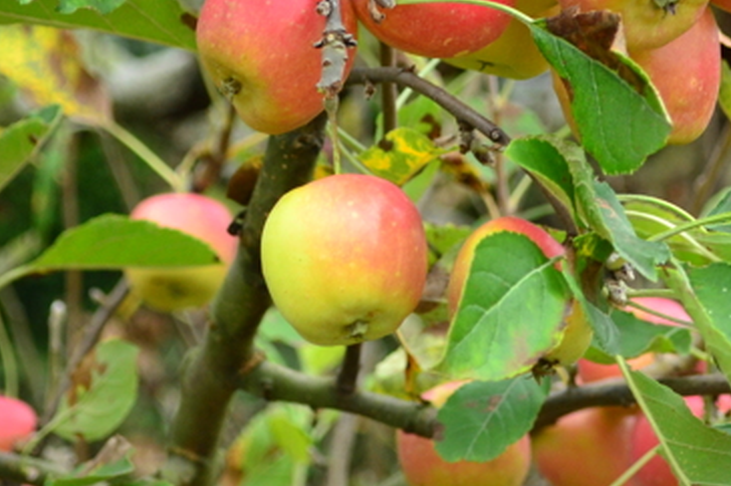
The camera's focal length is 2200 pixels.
Before the grasp: does the red apple seen at (346,260) fit within a 7.3 centimetres grip aperture? (yes/no) yes
